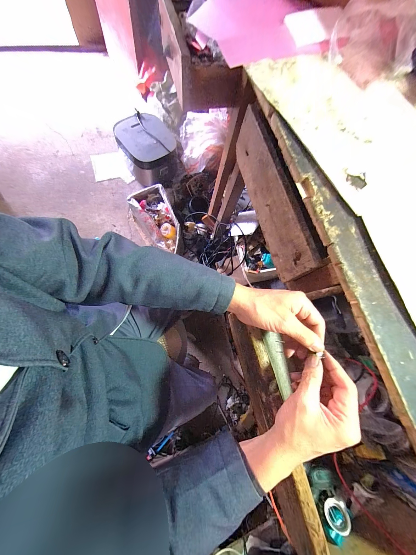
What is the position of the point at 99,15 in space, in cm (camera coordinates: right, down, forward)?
(-56.7, -136.3, 104.6)

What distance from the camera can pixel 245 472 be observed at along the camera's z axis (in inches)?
9.63

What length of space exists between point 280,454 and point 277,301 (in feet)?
0.598

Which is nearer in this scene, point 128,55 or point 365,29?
point 365,29

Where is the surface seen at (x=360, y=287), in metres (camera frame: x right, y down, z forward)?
(0.213, 0.014, 0.280)

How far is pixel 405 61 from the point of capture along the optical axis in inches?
15.26

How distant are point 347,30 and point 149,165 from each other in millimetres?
839

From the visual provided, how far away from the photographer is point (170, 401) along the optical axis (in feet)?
1.518

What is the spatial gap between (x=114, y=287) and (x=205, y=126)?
1.061 m

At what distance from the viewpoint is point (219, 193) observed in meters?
1.010

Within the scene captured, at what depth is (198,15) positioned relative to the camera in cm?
47.9

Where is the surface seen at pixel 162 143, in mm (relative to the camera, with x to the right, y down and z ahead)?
(-223, -655, 983)

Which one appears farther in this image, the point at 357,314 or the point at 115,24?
the point at 115,24

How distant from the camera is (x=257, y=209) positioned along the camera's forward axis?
1.694 ft

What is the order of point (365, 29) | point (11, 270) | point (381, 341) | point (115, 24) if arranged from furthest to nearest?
1. point (115, 24)
2. point (365, 29)
3. point (381, 341)
4. point (11, 270)

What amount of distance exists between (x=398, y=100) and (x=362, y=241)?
35.1 centimetres

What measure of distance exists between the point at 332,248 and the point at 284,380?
0.246 m

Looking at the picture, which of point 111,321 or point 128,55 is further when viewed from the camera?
point 128,55

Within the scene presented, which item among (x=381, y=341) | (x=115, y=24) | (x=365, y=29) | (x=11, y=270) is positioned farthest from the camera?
(x=115, y=24)

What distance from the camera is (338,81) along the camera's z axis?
398 mm

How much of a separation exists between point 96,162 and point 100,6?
0.735m

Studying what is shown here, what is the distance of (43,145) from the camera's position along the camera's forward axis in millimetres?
1089

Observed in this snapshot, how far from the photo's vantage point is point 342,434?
0.222m
